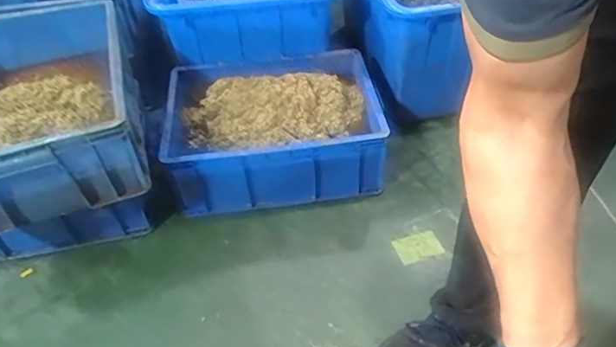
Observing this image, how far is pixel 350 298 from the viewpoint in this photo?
931mm

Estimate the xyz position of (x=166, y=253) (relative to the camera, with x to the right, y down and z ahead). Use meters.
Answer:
(-0.293, 0.165, 1.003)

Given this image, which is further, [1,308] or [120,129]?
[1,308]

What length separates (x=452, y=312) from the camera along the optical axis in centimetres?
77.3

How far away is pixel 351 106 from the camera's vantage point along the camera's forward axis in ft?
3.624

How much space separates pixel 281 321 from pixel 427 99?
0.647 meters

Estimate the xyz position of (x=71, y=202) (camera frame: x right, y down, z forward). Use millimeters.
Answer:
(-406, 51, 833)

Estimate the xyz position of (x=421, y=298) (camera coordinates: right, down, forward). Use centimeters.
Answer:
(21.4, 23.5, 90.2)

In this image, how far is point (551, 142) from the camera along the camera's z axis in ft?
1.281

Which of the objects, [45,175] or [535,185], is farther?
[45,175]

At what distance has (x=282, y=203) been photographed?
108.5 centimetres

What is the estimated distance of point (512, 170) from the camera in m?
0.396

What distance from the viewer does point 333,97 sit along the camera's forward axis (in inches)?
43.18

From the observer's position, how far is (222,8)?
3.618ft

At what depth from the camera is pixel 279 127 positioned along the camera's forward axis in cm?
101.6

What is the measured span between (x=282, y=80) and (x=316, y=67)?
0.385 feet

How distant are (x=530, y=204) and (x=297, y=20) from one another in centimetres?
88.2

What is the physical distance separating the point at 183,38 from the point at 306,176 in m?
0.439

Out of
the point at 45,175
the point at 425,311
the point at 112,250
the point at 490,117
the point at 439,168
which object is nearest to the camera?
the point at 490,117

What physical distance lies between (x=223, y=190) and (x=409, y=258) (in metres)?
0.410

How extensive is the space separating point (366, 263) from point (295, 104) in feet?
1.210

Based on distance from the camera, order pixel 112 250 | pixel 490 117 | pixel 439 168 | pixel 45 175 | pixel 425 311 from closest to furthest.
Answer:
1. pixel 490 117
2. pixel 45 175
3. pixel 425 311
4. pixel 112 250
5. pixel 439 168

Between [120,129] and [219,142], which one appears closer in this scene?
[120,129]
